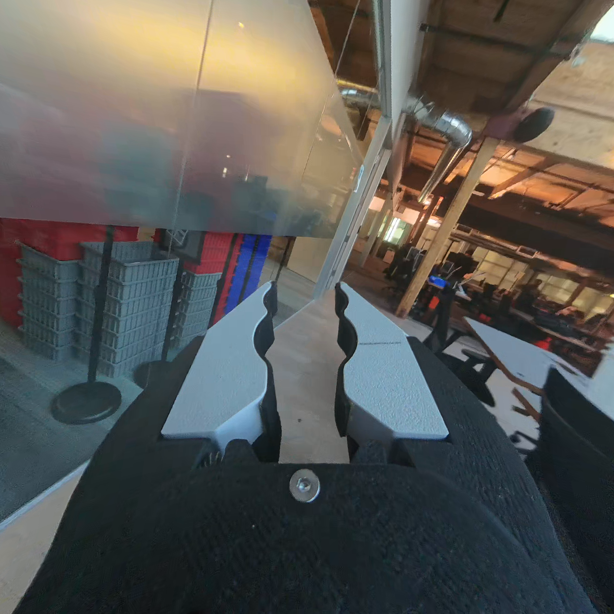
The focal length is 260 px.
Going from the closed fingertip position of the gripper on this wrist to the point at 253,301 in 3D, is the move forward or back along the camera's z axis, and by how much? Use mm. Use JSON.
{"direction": "back", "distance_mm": 39}

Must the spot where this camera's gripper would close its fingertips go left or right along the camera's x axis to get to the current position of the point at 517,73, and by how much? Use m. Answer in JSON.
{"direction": "right", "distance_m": 2.566}

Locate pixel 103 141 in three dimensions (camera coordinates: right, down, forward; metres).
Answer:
(-0.455, -0.370, 0.576)

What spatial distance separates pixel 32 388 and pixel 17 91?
1.243 metres

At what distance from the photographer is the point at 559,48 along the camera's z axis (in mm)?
2261

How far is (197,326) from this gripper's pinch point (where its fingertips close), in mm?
1813

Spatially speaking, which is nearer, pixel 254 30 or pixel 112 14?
pixel 112 14

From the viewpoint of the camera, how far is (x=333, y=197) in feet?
7.901

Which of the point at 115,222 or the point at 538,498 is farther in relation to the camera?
the point at 115,222

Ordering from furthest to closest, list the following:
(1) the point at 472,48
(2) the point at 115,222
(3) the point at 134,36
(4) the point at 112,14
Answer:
(1) the point at 472,48
(2) the point at 115,222
(3) the point at 134,36
(4) the point at 112,14

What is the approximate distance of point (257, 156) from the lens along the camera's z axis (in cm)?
111.3

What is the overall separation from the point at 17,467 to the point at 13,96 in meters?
1.122

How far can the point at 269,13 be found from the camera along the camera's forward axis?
839mm

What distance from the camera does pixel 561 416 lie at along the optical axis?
2.290ft

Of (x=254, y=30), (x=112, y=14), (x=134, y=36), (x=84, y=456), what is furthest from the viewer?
(x=84, y=456)

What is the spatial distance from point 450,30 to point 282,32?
258.6 cm

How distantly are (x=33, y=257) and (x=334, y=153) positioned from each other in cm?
188.7

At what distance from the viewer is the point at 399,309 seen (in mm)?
4498

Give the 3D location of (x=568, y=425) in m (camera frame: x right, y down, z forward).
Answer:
(0.640, 0.289, 0.630)

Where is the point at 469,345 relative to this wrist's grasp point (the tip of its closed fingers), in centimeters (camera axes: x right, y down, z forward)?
(287.1, 68.7, 438.6)

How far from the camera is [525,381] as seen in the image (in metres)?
1.244

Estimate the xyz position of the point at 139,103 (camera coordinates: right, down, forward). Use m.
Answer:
(-0.396, -0.481, 0.609)

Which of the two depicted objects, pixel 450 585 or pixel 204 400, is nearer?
pixel 450 585

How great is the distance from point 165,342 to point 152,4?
4.741 ft

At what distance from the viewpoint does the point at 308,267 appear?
4.802 meters

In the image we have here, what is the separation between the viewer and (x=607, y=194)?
4795 mm

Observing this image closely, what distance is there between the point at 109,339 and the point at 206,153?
1022mm
